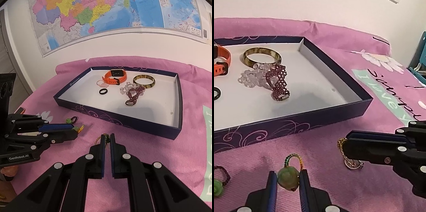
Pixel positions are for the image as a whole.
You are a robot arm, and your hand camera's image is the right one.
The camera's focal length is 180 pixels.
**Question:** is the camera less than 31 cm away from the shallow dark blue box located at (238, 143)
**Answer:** Yes.

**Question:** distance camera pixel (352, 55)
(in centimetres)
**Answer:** 42.9 cm.

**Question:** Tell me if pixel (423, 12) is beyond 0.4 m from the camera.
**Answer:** Yes.

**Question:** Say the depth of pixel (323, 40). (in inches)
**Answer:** 17.5 in.

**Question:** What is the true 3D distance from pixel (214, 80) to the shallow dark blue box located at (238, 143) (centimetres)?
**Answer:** 11.1 cm.

